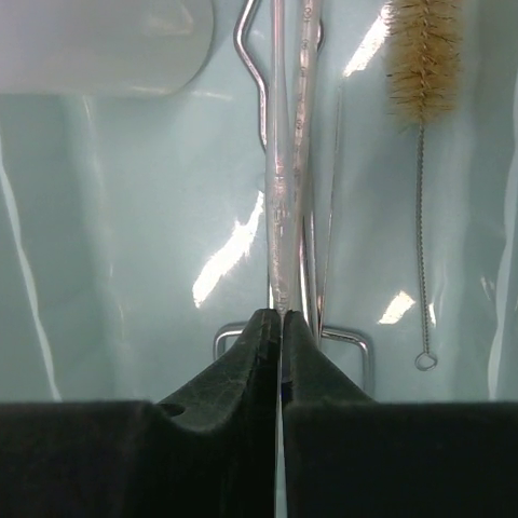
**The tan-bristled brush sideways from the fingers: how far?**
right: 2.0 inches

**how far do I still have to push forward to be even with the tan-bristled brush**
approximately 3.6 inches

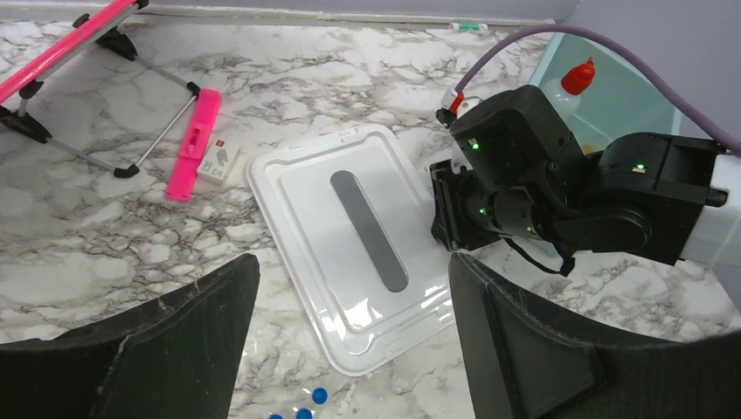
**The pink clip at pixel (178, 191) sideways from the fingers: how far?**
left: 8.4 inches

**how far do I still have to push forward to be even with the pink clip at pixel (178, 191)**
approximately 8.5 inches

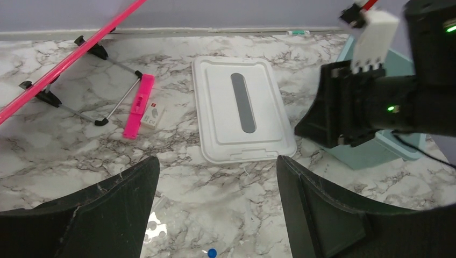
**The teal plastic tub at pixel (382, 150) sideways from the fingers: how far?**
right: 11.7 inches

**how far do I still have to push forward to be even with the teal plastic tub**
approximately 6.7 inches

